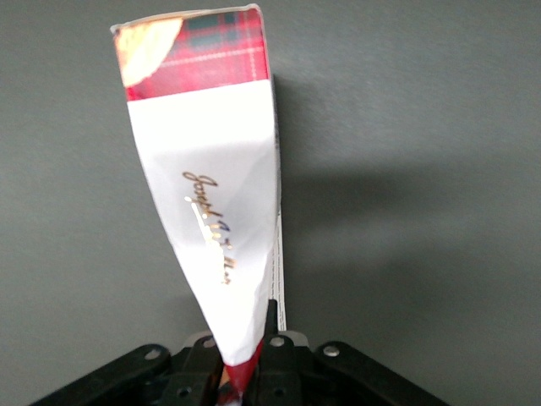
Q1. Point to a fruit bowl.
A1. Not in this picture.

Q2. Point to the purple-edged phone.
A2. No purple-edged phone visible.

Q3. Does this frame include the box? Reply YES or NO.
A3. YES.

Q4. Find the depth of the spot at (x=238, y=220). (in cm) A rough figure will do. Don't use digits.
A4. Ten centimetres.

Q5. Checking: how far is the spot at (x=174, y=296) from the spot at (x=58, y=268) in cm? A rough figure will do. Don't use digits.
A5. Eight centimetres.

